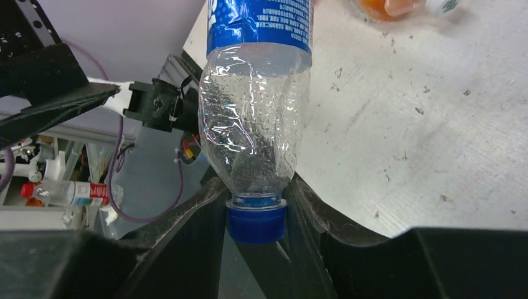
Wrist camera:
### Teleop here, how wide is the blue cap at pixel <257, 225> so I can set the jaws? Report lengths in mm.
16 mm.

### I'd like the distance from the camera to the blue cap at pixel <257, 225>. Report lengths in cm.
12.2 cm.

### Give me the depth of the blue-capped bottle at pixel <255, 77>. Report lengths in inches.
4.6 in.

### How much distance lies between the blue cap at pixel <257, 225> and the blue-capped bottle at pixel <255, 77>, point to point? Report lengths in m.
0.066 m.

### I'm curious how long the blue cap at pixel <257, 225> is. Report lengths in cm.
2.6 cm.

